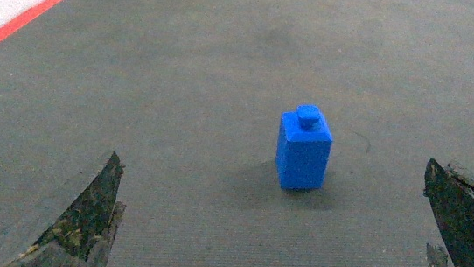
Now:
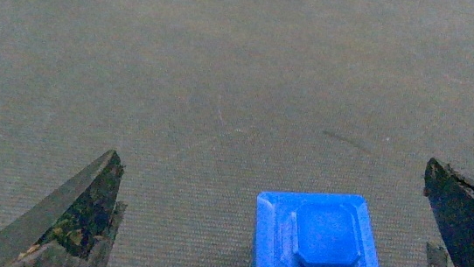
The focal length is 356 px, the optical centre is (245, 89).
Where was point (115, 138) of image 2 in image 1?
[197, 120]
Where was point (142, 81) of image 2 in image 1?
[203, 97]
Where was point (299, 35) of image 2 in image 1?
[284, 76]
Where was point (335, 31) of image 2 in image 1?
[304, 73]
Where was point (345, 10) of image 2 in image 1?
[309, 63]
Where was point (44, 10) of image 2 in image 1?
[131, 66]
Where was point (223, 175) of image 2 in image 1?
[257, 132]
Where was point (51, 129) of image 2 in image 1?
[161, 118]
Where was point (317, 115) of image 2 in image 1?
hidden
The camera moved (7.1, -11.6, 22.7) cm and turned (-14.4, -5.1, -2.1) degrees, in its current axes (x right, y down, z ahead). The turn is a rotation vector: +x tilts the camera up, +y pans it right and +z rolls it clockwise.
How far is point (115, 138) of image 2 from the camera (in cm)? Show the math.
In image 1: (197, 120)
Lens distortion: small
Without the rotation = (197, 120) rotated by (14.4, 5.1, 2.1) degrees = (229, 29)
Shift in x = 229 − 115 = 114 px
Pixels from centre = 229 − 245 = -16 px
Depth = (focal length × move right − pixels from centre × move ahead) / shift = (356 × 7.1 − (-16) × 22.7) / 114 = (2527.6 − (-363.2)) / 114 = 2890.8 / 114 = 25.4 cm
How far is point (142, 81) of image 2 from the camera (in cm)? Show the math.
In image 1: (203, 97)
Lens distortion: small
Without the rotation = (203, 97) rotated by (14.4, 5.1, 2.1) degrees = (236, 5)
Shift in x = 236 − 142 = 94 px
Pixels from centre = 236 − 245 = -9 px
Depth = (focal length × move right − pixels from centre × move ahead) / shift = (356 × 7.1 − (-9) × 22.7) / 94 = (2527.6 − (-204.3)) / 94 = 2731.9 / 94 = 29.1 cm
